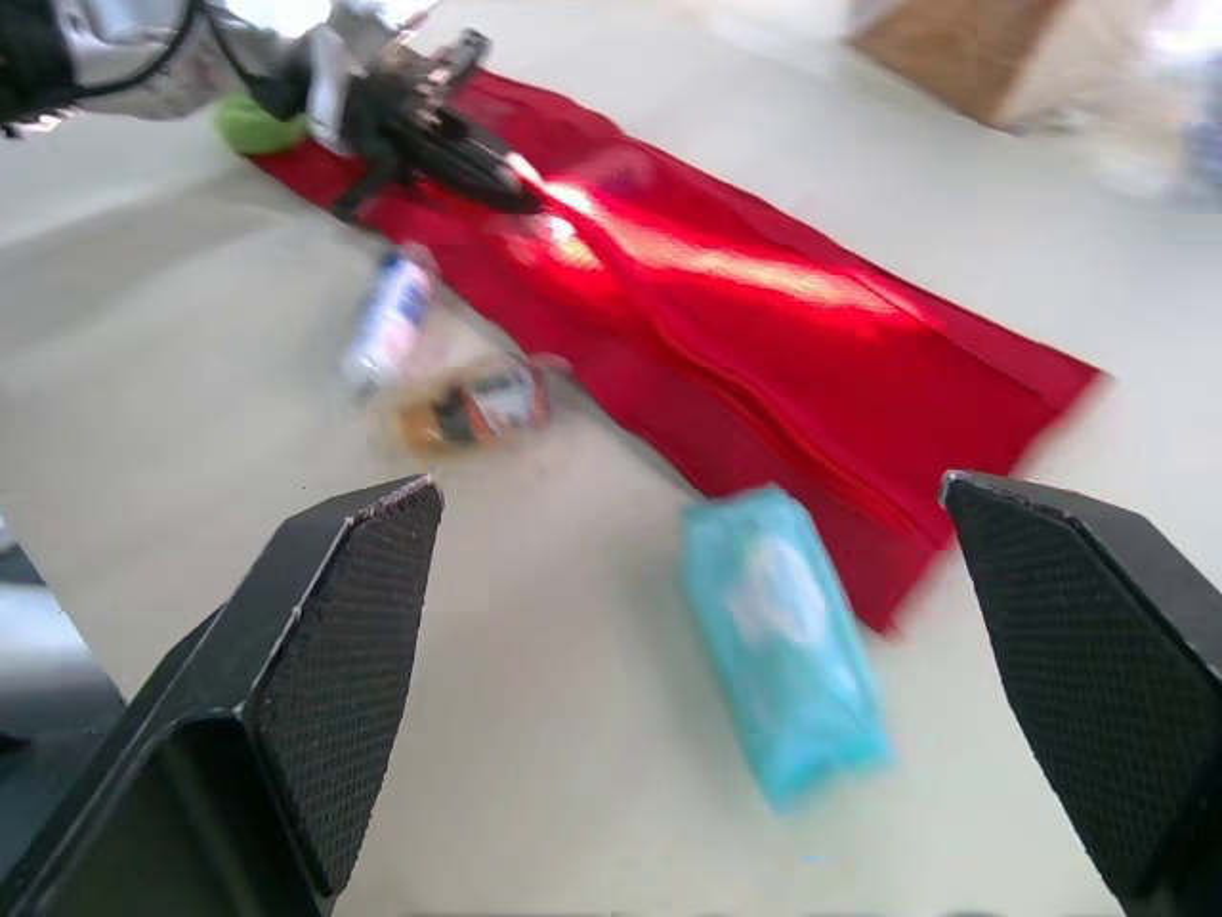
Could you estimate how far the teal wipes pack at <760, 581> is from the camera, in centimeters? 24.3 cm
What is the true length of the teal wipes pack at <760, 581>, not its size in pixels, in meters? 0.094 m
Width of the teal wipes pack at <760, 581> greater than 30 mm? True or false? true
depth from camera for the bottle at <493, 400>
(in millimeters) 306 mm
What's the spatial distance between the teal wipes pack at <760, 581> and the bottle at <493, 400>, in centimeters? 13.2 cm
